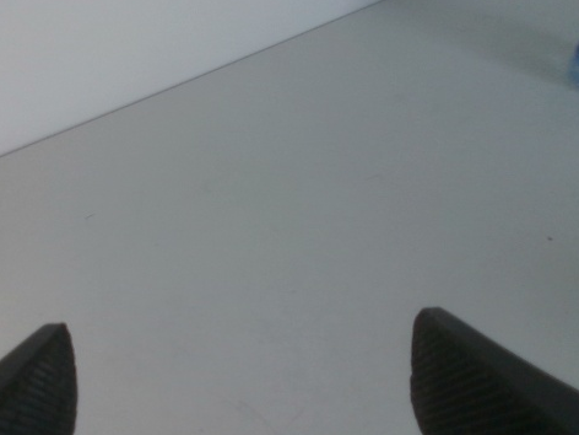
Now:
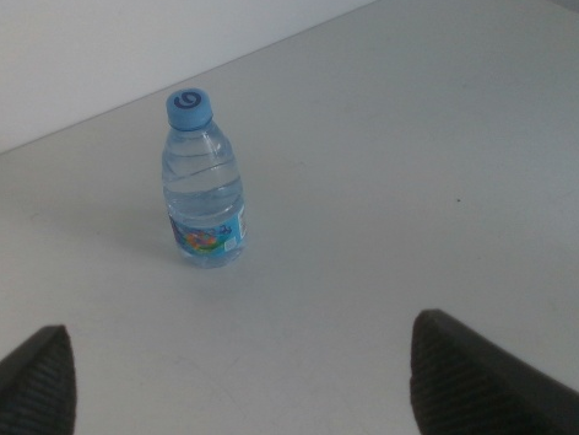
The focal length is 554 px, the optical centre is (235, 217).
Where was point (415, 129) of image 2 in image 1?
[517, 156]
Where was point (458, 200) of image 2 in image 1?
[562, 252]
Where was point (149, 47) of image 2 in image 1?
[226, 35]
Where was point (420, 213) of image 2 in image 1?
[519, 263]
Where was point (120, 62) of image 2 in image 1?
[195, 50]
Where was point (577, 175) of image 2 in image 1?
out of view
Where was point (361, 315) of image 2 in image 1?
hidden
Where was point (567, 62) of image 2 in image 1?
out of view
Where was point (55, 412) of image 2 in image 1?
on the gripper
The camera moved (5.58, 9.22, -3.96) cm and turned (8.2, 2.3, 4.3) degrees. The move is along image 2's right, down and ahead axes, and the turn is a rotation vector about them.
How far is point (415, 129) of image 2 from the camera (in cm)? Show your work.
Same point in image 1: (517, 156)
Lens distortion: small
With the camera's turn undone = (517, 156) rotated by (-8.2, -2.3, -4.3) degrees = (485, 216)
Parallax in y = 216 − 129 = 87 px
Pixels from centre = 216 − 217 = -1 px
Depth = (focal length × move down − pixels from centre × move ahead) ÷ parallax = (554 × 9.22 − (-1) × (-3.96)) ÷ 87 = (5107.88 − 3.96) ÷ 87 = 5103.92 ÷ 87 = 58.7 cm
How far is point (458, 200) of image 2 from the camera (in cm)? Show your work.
Same point in image 1: (562, 252)
Lens distortion: small
With the camera's turn undone = (562, 252) rotated by (-8.2, -2.3, -4.3) degrees = (542, 307)
Parallax in y = 307 − 200 = 107 px
Pixels from centre = 307 − 217 = 90 px
Depth = (focal length × move down − pixels from centre × move ahead) ÷ parallax = (554 × 9.22 − 90 × (-3.96)) ÷ 107 = (5107.88 − (-356.4)) ÷ 107 = 5464.28 ÷ 107 = 51.1 cm
